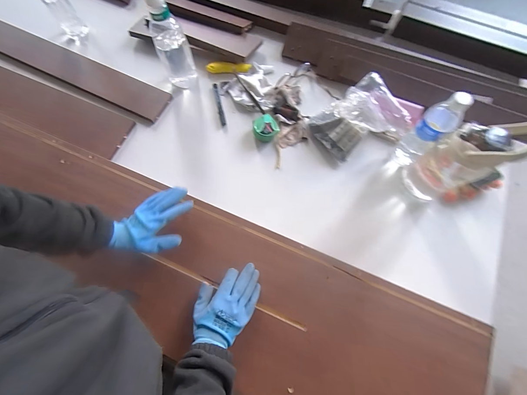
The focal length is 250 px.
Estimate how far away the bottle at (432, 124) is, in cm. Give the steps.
Edge pixels: (389, 160), (473, 98)
True size across the view ≈ 23.7 cm
Size in pixels = sqrt((473 - 389)^2 + (160 - 98)^2) = 104 px
Distance from the camera = focal length * true size / size in pixels = 250 * 23.7 / 104 = 57.0 cm
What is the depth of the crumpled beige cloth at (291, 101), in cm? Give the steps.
Edge pixels: (298, 66), (293, 146)
True size across the view ≈ 22.5 cm
Size in pixels = sqrt((298 - 293)^2 + (146 - 66)^2) = 80 px
Distance from the camera = focal length * true size / size in pixels = 250 * 22.5 / 80 = 70.3 cm
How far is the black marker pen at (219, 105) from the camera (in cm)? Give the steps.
Edge pixels: (214, 83), (224, 126)
True size across the view ≈ 12.8 cm
Size in pixels = sqrt((224 - 214)^2 + (126 - 83)^2) = 44 px
Distance from the camera = focal length * true size / size in pixels = 250 * 12.8 / 44 = 72.7 cm
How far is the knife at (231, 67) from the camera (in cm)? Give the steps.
Edge pixels: (205, 67), (250, 67)
True size across the view ≈ 13.6 cm
Size in pixels = 250 - 205 = 45 px
Distance from the camera = focal length * true size / size in pixels = 250 * 13.6 / 45 = 75.6 cm
